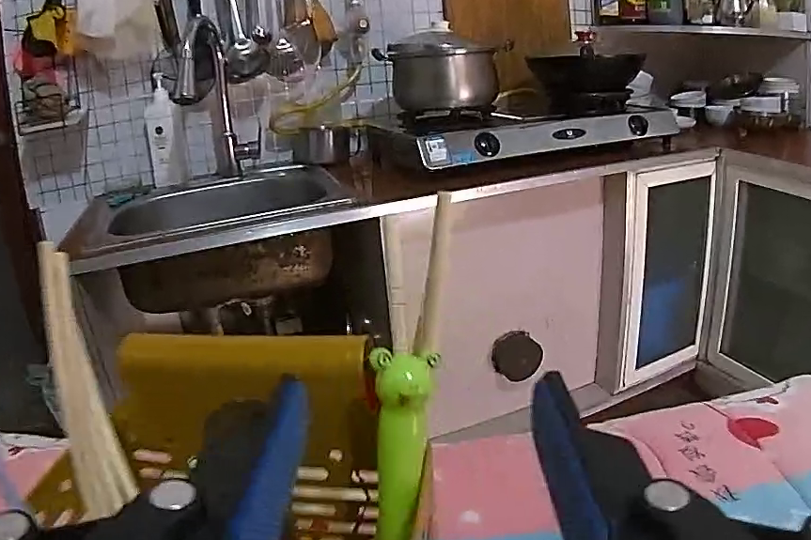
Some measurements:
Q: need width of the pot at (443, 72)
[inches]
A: 9.0 inches
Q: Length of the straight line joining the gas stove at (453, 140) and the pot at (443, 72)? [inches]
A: 6.8 inches
